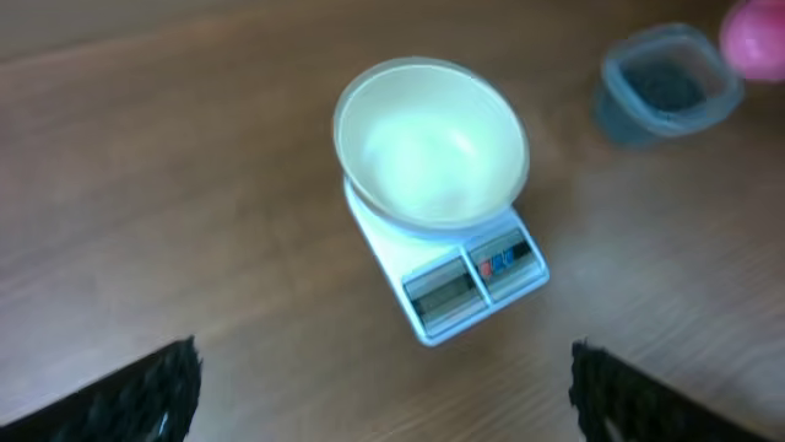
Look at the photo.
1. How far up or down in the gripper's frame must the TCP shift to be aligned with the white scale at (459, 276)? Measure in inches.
In gripper coordinates, the vertical correction needed to align with the white scale at (459, 276) is 5.6 in down.
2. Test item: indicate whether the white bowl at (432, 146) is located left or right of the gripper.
The side of the gripper that the white bowl at (432, 146) is on is the right.
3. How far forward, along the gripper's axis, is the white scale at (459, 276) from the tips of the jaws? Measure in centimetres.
The forward distance from the fingertips along the gripper's pointing direction to the white scale at (459, 276) is 25.0 cm.
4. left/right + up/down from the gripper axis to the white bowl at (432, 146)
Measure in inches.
To center the white bowl at (432, 146) on the tool axis, the gripper moves 1.6 in right and 1.5 in down.
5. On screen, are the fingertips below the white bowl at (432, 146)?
Yes.
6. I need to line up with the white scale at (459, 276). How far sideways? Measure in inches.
The left/right displacement of the white scale at (459, 276) relative to the tool tip is 2.5 in right.
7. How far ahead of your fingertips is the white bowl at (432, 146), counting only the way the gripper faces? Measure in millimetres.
The approach-axis offset between the TCP and the white bowl at (432, 146) is 334 mm.
